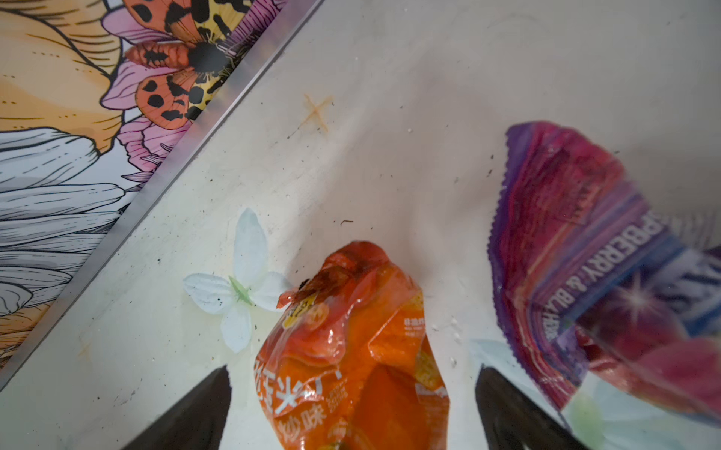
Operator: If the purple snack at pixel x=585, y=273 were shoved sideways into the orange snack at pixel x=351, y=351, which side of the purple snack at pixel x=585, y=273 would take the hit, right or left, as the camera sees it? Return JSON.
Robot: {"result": "left"}
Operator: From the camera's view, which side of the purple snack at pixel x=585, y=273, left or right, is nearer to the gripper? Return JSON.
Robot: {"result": "left"}
